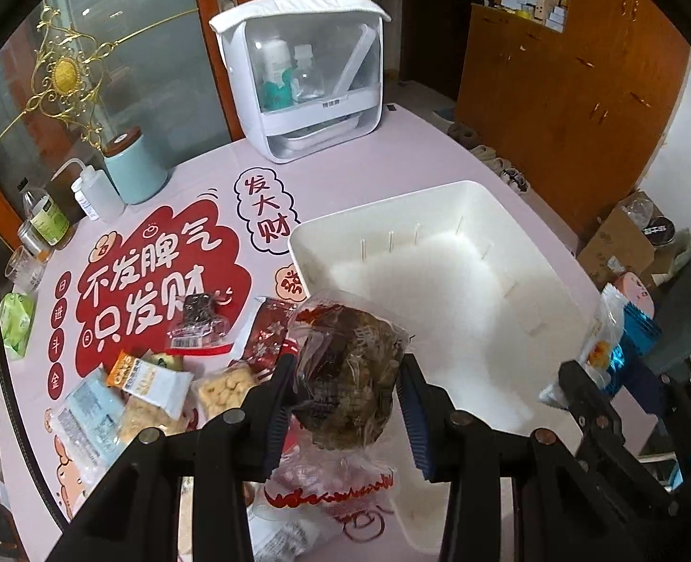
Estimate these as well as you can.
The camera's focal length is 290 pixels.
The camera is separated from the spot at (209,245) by 40cm.
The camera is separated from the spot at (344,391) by 10cm.
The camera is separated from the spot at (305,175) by 48cm.
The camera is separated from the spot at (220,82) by 47cm.
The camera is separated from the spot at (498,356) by 30cm.
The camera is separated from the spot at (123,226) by 44cm.
